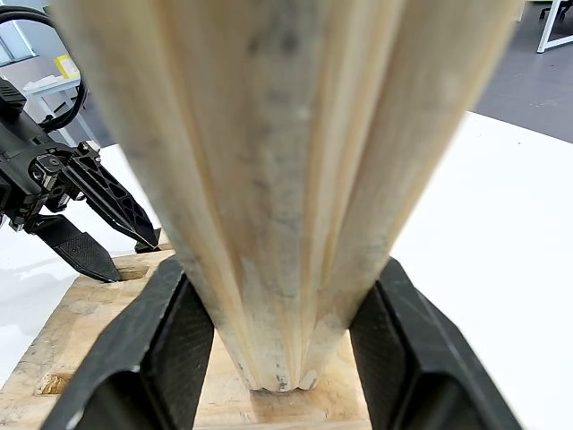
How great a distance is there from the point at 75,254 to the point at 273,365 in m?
0.208

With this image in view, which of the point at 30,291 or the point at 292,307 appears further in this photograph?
the point at 30,291

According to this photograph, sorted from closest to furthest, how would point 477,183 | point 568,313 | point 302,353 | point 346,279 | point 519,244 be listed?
point 346,279
point 302,353
point 568,313
point 519,244
point 477,183

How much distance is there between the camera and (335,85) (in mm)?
37

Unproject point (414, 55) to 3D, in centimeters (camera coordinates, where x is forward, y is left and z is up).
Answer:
(3.6, -1.7, 2.3)

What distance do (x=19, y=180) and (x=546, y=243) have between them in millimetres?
338

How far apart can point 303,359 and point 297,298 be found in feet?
0.127

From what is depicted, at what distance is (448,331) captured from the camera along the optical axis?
0.183ft

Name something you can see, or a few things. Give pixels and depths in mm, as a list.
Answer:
- leg [286, 161]: 43 mm

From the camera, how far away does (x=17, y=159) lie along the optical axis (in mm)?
172

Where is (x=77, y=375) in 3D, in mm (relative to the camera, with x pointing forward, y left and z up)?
(52, 40, -28)

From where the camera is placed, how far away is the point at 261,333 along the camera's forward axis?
0.076 m

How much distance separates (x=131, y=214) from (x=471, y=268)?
26.4cm

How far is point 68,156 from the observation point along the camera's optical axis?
197 mm

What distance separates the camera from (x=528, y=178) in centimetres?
21.5

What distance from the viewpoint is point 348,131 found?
4.2 centimetres

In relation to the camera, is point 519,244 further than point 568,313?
Yes

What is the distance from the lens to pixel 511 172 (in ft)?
0.735
